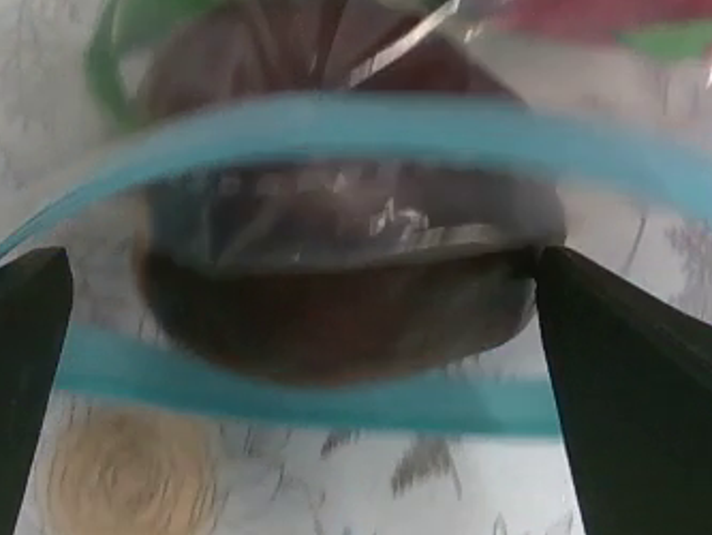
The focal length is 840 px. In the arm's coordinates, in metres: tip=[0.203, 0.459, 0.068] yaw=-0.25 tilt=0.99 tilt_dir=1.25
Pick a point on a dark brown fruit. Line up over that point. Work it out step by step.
Dark brown fruit: pixel (323, 272)
Spot straight below the gripper: (300, 267)
Gap right in the picture ≈ 0.002 m
Gap up in the picture ≈ 0.000 m
Picture right, in the arm's axes = (cos(yaw), sin(yaw)) = (cos(-0.25), sin(-0.25)) = (0.969, -0.247)
Picture up, in the arm's axes = (-sin(yaw), cos(yaw)) = (0.247, 0.969)
Move = gap right × picture right + gap up × picture up = 0.002 × (0.969, -0.247) + 0.000 × (0.247, 0.969) = (0.002, 0.000) m
Goal = tip + move = (0.203, 0.459) + (0.002, 0.000) = (0.205, 0.459) m
Length of the move = √(0.002² + 0.000²) = 0.002 m
Lined up to begin with (within 0.02 m)? 0.002 < 0.02, so yes
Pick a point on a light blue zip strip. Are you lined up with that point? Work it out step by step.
Light blue zip strip: pixel (353, 127)
Spot straight below the gripper: (300, 267)
Gap right in the picture ≈ 0.008 m
Gap up in the picture ≈ 0.023 m
Picture right, in the arm's axes = (cos(yaw), sin(yaw)) = (cos(-0.25), sin(-0.25)) = (0.969, -0.247)
Picture up, in the arm's axes = (-sin(yaw), cos(yaw)) = (0.247, 0.969)
Move = gap right × picture right + gap up × picture up = 0.008 × (0.969, -0.247) + 0.023 × (0.247, 0.969) = (0.013, 0.020) m
Goal = tip + move = (0.203, 0.459) + (0.013, 0.020) = (0.216, 0.479) m
Length of the move = √(0.013² + 0.020²) = 0.024 m
Lined up (within 0.02 m)? 0.024 ≥ 0.02, so no
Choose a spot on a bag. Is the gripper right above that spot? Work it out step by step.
Bag: pixel (381, 73)
Spot straight below the gripper: (300, 267)
Gap right in the picture ≈ 0.012 m
Gap up in the picture ≈ 0.032 m
Picture right, in the arm's axes = (cos(yaw), sin(yaw)) = (cos(-0.25), sin(-0.25)) = (0.969, -0.247)
Picture up, in the arm's axes = (-sin(yaw), cos(yaw)) = (0.247, 0.969)
Move = gap right × picture right + gap up × picture up = 0.012 × (0.969, -0.247) + 0.032 × (0.247, 0.969) = (0.020, 0.028) m
Goal = tip + move = (0.203, 0.459) + (0.020, 0.028) = (0.223, 0.487) m
Length of the move = √(0.020² + 0.028²) = 0.034 m
Lined up (within 0.02 m)? 0.034 ≥ 0.02, so no
